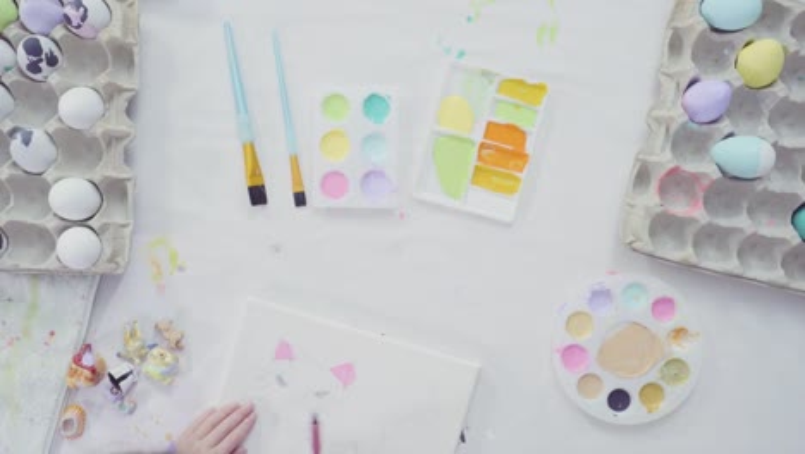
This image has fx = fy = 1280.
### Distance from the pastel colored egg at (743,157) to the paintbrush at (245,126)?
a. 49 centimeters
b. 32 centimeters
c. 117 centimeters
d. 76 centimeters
a. 49 centimeters

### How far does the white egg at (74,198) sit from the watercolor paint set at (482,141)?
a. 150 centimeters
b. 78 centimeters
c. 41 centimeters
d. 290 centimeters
c. 41 centimeters

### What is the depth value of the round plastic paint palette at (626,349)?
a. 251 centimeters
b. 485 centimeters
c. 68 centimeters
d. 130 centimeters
d. 130 centimeters

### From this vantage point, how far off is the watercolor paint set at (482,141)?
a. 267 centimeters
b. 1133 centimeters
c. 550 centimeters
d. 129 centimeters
d. 129 centimeters

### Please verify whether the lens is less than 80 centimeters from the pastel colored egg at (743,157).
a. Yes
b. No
b. No

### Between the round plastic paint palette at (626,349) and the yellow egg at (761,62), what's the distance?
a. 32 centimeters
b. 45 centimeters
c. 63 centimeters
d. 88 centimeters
a. 32 centimeters

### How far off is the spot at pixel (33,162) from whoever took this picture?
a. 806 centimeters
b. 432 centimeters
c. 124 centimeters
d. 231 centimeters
c. 124 centimeters

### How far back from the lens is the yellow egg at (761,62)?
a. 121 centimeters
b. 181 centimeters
a. 121 centimeters

